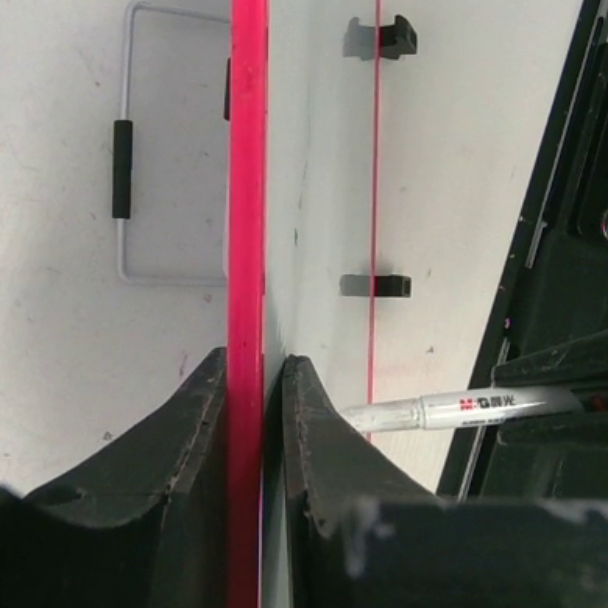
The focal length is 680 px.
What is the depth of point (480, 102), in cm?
45.4
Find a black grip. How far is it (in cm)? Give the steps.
Pixel: (123, 130)
Opposite edges: (120, 217), (123, 120)
Size in the image = √((123 - 120)² + (217 - 120)²) = 97 px
Real size ≈ 5.2 cm
Depth = focal length × real size / size in the image = 680 × 5.2 / 97 = 36.5 cm
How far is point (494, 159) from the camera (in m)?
0.46
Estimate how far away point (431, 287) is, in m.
0.45
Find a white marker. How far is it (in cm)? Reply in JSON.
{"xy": [449, 410], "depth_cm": 18.8}
